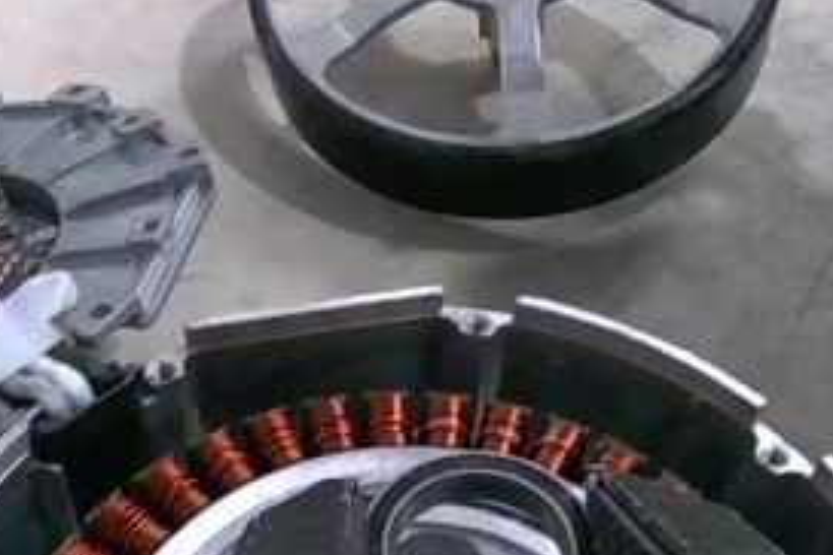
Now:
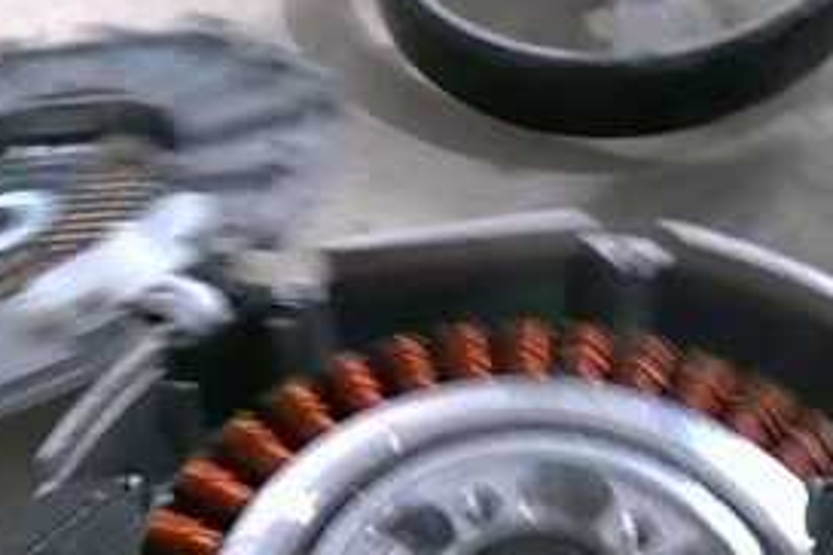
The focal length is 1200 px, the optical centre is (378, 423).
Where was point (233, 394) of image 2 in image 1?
[107, 475]
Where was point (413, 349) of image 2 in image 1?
[283, 424]
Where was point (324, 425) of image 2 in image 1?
[198, 503]
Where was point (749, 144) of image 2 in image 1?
[627, 228]
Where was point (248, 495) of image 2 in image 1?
out of view
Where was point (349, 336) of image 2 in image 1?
[229, 415]
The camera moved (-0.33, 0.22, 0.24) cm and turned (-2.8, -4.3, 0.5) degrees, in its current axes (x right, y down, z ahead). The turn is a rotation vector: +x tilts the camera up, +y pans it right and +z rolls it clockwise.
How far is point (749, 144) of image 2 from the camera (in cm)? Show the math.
Same point in image 1: (627, 228)
Lens distortion: small
Corrected for the turn = (627, 228) rotated by (2.8, 4.3, -0.5) degrees = (723, 160)
Disparity in x = 723 - 749 = -26 px
Pixels from centre = 723 - 378 = 345 px
Depth = (focal length · move right - pixels from centre · move ahead) / disparity = (1200 · (-0.33) - 345 · 0.24) / (-26) = (-396 - 82.8) / (-26) = -478.8 / (-26) = 18.4 cm
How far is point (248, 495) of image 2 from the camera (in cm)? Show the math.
Same point in image 1: out of view, so can't triangulate
Depth by eye ≈ 12.0 cm
